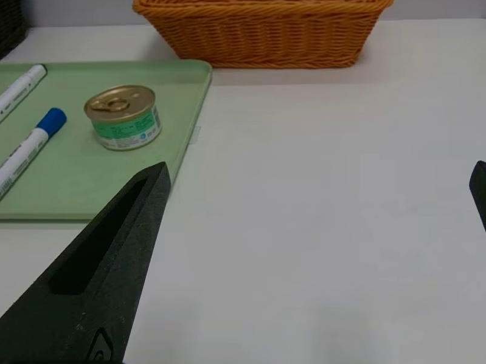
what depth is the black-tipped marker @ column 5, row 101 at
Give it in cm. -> Along the camera's viewing axis, the black-tipped marker @ column 5, row 101 is 42.8 cm out.
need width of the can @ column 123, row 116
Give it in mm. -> The true width of the can @ column 123, row 116 is 58 mm.
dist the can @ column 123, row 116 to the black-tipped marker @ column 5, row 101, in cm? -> The estimated distance from the black-tipped marker @ column 5, row 101 to the can @ column 123, row 116 is 18.0 cm.
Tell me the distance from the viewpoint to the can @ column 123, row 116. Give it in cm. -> The can @ column 123, row 116 lies at roughly 35.3 cm from the camera.
